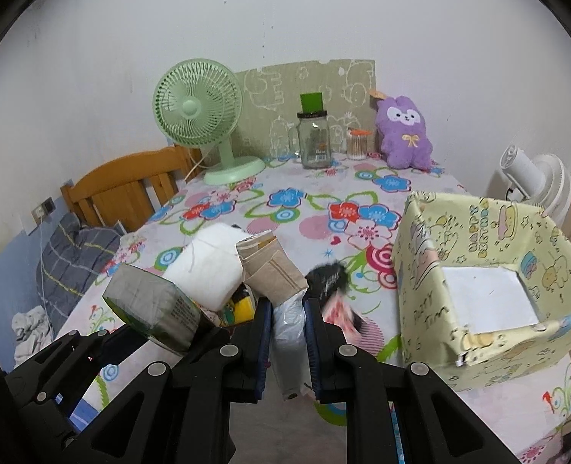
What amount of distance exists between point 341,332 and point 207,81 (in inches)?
19.89

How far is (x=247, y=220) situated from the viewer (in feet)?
1.327

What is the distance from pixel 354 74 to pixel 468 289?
1.975 ft

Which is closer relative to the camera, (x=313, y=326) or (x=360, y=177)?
(x=313, y=326)

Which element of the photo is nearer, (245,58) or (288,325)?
(288,325)

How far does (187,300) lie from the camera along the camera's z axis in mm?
102

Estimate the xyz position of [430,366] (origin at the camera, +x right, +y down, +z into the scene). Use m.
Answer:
(0.083, 0.075, 0.099)

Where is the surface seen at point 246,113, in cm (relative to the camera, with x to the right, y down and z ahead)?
(-11.6, -36.0, 64.1)

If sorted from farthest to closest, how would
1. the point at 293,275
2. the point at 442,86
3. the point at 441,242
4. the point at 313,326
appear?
the point at 442,86 → the point at 441,242 → the point at 293,275 → the point at 313,326

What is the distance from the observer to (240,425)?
139mm

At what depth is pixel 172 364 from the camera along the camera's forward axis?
190 millimetres

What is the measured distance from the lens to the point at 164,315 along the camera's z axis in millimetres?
86

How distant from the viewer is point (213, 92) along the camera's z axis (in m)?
0.413

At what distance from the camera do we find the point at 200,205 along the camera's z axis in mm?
489

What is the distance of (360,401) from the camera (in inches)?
2.00

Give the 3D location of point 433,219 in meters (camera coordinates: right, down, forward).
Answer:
(0.146, -0.014, 0.201)

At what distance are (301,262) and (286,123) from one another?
0.502m

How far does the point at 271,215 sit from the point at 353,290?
0.208 meters

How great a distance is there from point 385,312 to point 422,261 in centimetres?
9.4

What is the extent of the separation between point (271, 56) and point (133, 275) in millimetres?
676

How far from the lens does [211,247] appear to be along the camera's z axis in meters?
0.221

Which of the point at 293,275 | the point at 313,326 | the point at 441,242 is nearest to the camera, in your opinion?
the point at 313,326

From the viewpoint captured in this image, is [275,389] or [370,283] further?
[370,283]
